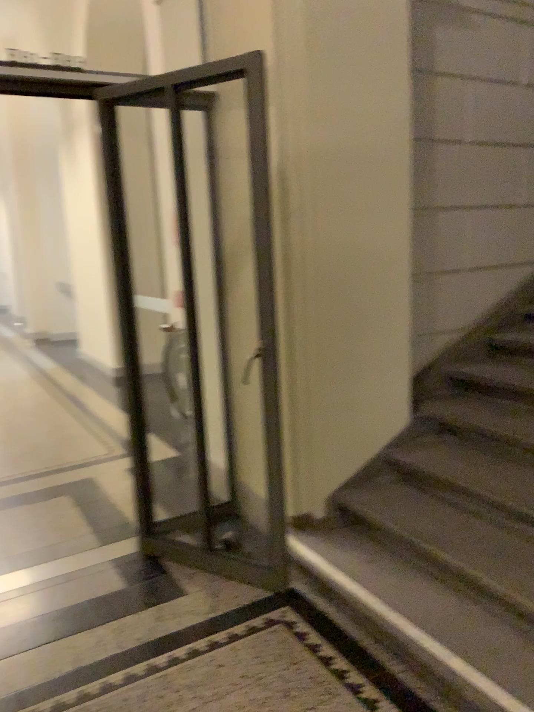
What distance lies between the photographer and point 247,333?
2.71 m

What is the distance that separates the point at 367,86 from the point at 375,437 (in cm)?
159

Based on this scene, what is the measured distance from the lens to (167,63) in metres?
3.61

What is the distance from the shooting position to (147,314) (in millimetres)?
4844

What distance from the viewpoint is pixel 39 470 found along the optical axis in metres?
4.00

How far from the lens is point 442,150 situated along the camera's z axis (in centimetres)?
325

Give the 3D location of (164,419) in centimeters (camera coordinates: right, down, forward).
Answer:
(-80, 51, 459)

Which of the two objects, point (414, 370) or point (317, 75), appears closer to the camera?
point (317, 75)

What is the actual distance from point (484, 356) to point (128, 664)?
2.36 metres

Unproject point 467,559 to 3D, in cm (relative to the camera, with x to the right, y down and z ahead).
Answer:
(73, 75, 217)

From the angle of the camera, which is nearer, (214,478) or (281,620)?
(281,620)

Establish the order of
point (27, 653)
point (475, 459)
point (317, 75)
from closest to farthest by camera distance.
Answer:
point (27, 653)
point (317, 75)
point (475, 459)

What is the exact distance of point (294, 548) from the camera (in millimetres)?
2598

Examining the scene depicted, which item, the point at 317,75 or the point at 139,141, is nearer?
the point at 317,75

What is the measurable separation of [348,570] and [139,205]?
3.39 metres

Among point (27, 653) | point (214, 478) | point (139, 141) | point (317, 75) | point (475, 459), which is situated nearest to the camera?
point (27, 653)

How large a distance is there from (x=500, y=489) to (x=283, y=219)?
4.65ft

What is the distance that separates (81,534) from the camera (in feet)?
10.2

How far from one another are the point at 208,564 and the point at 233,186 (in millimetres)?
1747

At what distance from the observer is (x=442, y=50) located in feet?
10.3

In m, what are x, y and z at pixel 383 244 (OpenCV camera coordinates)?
(0.53, -0.50, 2.73)

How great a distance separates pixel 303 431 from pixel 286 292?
2.06 ft

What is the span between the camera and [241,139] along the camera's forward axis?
8.93 feet
